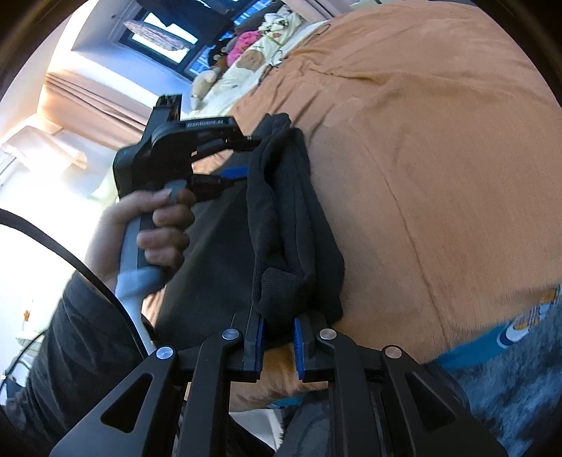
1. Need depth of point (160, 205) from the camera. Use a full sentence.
From where the picture was taken, point (160, 205) is about 17.1 centimetres away.
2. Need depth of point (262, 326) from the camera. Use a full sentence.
From where the picture was taken, point (262, 326) is about 8.9 centimetres away.
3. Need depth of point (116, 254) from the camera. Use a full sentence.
From where the picture was taken, point (116, 254) is about 15.3 centimetres away.
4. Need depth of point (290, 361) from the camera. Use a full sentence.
From where the picture was taken, point (290, 361) is about 14.3 centimetres away.
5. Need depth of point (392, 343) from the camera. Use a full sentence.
From where the picture was taken, point (392, 343) is about 10.0 centimetres away.
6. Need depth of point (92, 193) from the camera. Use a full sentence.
From where the picture was taken, point (92, 193) is about 125.9 centimetres away.
